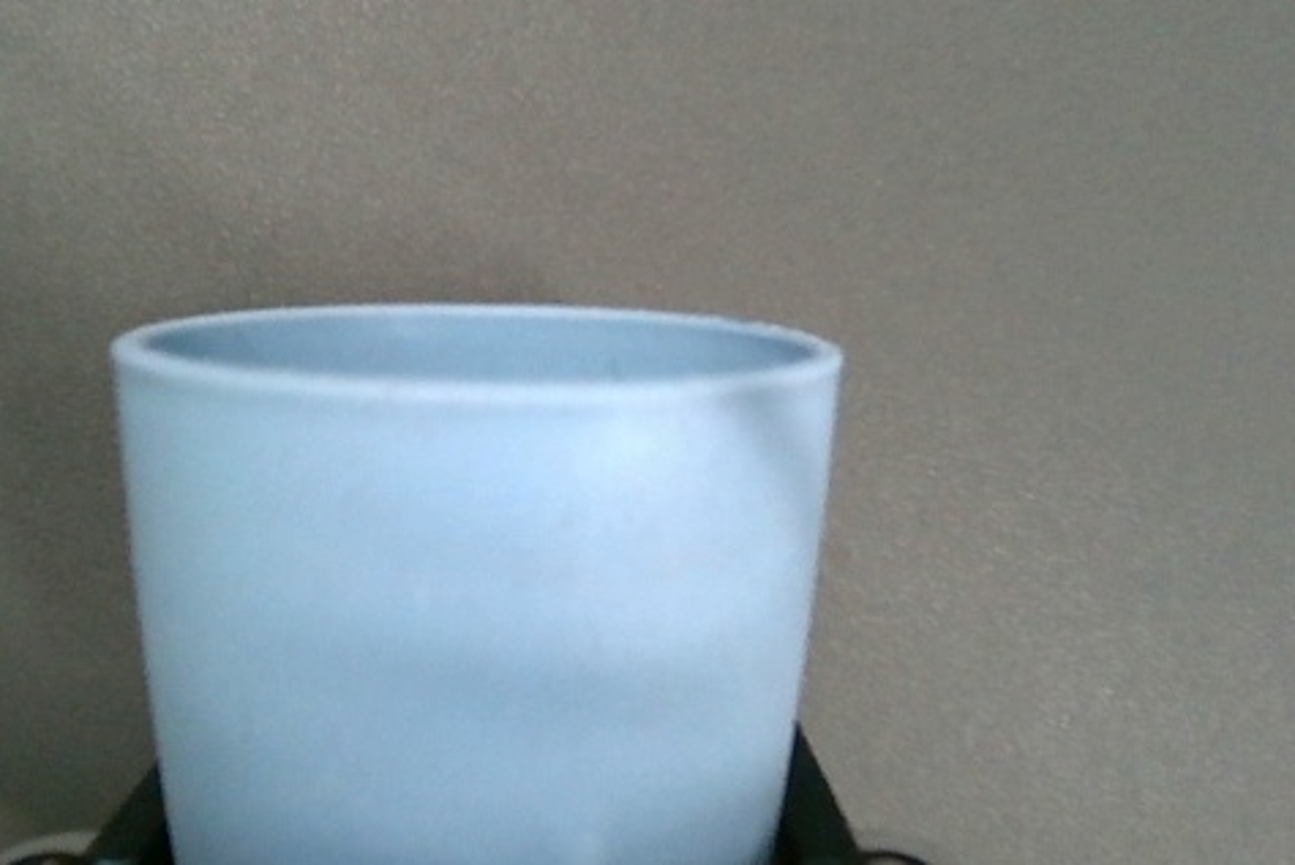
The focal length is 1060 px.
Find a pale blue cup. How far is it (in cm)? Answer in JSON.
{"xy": [475, 560], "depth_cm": 8.9}
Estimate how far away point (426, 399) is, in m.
0.085
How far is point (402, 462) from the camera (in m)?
0.087
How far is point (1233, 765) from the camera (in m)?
0.185
